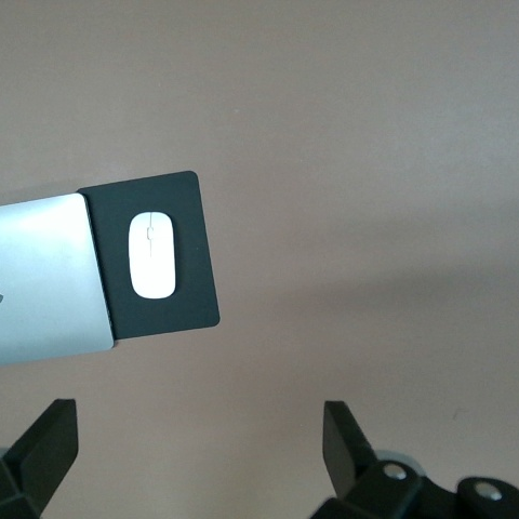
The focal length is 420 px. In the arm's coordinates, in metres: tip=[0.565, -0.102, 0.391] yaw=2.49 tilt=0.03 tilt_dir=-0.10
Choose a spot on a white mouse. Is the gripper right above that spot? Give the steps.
White mouse: pixel (151, 237)
Where the gripper would land: (225, 280)
Error right in the picture: about -0.092 m
Error up in the picture: about 0.060 m
Picture right, in the arm's axes = (cos(yaw), sin(yaw)) = (cos(2.49), sin(2.49)) = (-0.795, 0.606)
Picture up, in the arm's axes = (-sin(yaw), cos(yaw)) = (-0.606, -0.795)
Move = error right * picture right + error up * picture up = -0.092 * (-0.795, 0.606) + 0.060 * (-0.606, -0.795) = (0.037, -0.103) m
Target = tip + move = (0.565, -0.102) + (0.037, -0.103) = (0.602, -0.205) m
Distance to move = sqrt(0.037^2 + (-0.103)^2) = 0.109 m
Lined up (within 0.02 m)? 0.109 >= 0.02, so no
